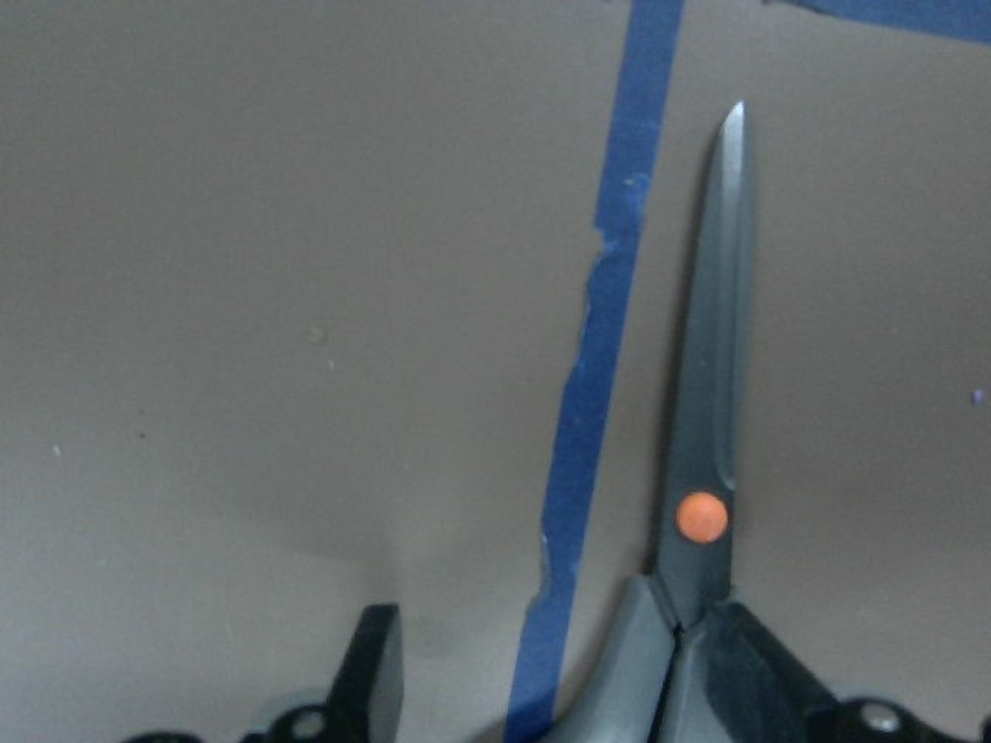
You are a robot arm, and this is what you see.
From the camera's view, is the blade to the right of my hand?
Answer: Yes
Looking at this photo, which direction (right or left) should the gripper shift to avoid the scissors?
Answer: Left
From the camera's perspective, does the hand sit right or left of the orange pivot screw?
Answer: Left
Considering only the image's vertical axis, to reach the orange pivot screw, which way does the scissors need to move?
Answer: Up
